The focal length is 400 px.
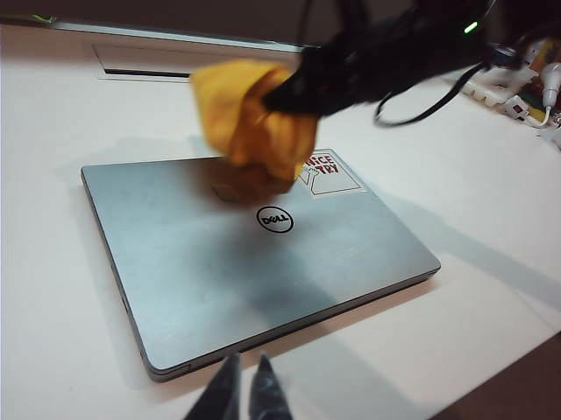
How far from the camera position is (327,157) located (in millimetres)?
555

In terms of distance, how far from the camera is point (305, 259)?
392 millimetres

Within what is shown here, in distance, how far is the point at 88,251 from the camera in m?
0.348

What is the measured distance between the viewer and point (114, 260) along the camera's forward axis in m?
0.326

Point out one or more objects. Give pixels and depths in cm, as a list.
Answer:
- white sticker (332,171): 52.9 cm
- laptop (255,263): 36.9 cm

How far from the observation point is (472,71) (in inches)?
12.05

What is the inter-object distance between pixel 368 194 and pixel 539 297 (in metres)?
0.244

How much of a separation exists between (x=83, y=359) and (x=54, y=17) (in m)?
0.580

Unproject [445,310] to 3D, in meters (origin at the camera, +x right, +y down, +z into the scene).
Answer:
(0.168, 0.106, 0.426)

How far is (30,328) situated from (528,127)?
1.105 meters

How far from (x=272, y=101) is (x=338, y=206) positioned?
5.95 inches

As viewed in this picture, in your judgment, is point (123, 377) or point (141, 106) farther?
point (141, 106)

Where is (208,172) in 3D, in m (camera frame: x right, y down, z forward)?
(-0.090, -0.043, 0.448)

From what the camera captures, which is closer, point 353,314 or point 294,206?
point 353,314

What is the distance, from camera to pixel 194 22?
73.2cm

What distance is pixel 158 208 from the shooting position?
385 mm

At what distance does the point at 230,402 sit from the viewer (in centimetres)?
8.2

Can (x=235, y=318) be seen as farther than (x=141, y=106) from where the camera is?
No
